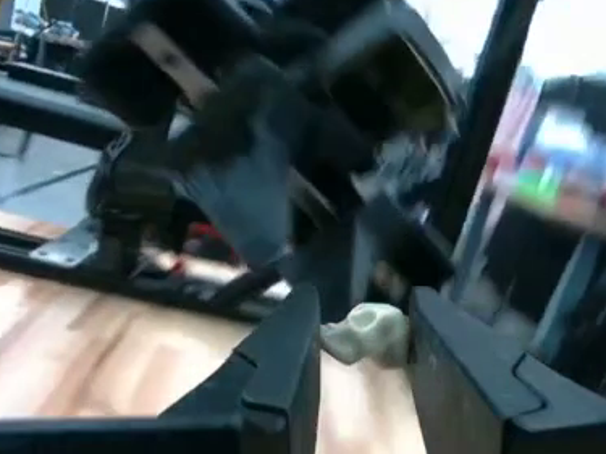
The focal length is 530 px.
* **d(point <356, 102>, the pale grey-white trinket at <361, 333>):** 6 in
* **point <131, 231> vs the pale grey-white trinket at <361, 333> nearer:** the pale grey-white trinket at <361, 333>
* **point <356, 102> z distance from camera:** 9 in
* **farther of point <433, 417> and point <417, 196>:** point <417, 196>
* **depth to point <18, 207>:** 123 in
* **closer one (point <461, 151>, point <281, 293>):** point <461, 151>
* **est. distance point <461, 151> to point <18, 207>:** 124 in
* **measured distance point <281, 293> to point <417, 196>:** 8 in
